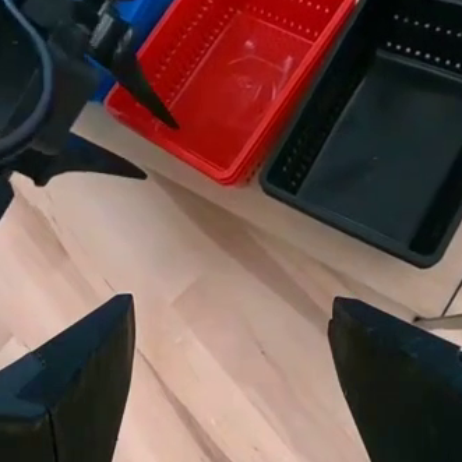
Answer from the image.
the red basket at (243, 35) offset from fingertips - 2.8 cm to the right, 7.8 cm up, 31.8 cm forward
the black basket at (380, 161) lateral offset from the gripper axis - 11.9 cm to the right
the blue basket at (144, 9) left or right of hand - left
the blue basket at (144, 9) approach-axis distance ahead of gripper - 29.2 cm
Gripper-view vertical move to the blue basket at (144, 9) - up
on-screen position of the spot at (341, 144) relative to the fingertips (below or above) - above
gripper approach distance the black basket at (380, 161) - 22.3 cm
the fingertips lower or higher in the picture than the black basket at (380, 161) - lower
